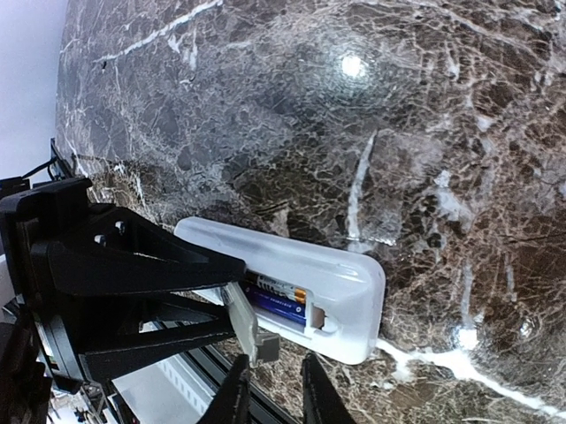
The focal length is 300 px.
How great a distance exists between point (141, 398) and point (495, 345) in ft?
1.738

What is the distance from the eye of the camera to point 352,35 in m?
0.104

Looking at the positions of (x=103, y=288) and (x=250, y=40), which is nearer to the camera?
(x=103, y=288)

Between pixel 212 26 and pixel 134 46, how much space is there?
11.0cm

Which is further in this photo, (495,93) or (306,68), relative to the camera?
(306,68)

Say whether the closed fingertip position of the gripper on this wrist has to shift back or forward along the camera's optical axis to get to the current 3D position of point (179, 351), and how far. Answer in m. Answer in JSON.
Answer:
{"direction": "forward", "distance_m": 0.027}

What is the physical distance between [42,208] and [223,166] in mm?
97

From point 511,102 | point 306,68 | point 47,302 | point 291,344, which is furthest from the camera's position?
point 291,344

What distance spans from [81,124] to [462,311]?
441 mm

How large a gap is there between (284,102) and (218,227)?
0.074m

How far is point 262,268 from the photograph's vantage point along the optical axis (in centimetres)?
13.3

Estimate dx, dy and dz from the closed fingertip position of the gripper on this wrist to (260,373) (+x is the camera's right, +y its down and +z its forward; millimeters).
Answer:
(-10, 55, 89)

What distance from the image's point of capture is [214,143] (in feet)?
0.550

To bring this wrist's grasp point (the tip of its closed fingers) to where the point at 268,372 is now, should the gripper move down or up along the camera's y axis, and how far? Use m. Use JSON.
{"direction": "down", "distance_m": 0.051}

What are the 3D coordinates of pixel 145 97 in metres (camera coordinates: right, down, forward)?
(-0.102, -0.091, 0.212)

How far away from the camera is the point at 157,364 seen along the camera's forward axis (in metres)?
0.302

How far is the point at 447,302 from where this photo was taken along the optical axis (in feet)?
0.329

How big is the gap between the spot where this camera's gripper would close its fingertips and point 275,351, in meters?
0.006

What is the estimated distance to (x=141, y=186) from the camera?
0.788ft

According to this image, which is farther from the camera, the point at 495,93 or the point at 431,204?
the point at 431,204

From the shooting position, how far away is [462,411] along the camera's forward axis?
0.322ft

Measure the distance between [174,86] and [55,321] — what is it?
15.8 cm

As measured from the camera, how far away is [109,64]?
10.04 inches

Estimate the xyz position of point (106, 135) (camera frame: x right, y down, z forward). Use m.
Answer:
(-0.178, -0.082, 0.280)

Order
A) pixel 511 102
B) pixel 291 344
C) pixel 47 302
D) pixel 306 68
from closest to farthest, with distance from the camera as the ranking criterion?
1. pixel 511 102
2. pixel 47 302
3. pixel 306 68
4. pixel 291 344

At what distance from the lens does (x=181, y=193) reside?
19.9cm

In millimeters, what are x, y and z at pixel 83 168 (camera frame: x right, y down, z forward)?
(-265, -62, 360)
